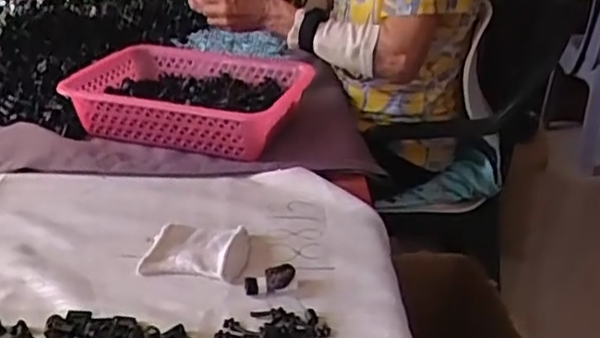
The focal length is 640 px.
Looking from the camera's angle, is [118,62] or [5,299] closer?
[5,299]

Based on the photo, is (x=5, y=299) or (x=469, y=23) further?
(x=469, y=23)

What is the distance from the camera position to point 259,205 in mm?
658

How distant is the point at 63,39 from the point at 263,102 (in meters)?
0.408

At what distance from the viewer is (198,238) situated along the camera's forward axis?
0.615 metres

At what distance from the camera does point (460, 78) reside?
0.765 metres

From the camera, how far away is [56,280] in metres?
0.574

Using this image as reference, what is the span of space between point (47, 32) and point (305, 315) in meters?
0.665

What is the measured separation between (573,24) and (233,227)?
50.3 cm

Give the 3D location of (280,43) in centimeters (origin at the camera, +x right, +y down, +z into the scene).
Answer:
(-2.7, -16.9, 86.2)

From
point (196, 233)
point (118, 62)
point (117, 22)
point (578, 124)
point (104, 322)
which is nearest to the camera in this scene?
point (104, 322)

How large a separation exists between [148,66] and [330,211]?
0.366 metres

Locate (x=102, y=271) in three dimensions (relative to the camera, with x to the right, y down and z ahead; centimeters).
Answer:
(-18.1, 9.4, 58.5)

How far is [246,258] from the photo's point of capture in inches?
23.01

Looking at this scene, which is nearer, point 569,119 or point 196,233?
point 196,233

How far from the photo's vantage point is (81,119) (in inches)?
30.82

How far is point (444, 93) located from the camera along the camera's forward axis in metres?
0.760

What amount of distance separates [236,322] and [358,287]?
0.356 feet

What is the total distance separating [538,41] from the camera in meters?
0.746

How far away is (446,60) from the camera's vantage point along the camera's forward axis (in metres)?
0.718

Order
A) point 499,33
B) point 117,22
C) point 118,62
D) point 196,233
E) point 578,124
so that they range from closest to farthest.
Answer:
point 196,233 → point 499,33 → point 118,62 → point 117,22 → point 578,124

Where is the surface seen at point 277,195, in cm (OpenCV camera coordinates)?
(-2.3, 2.7, 66.3)
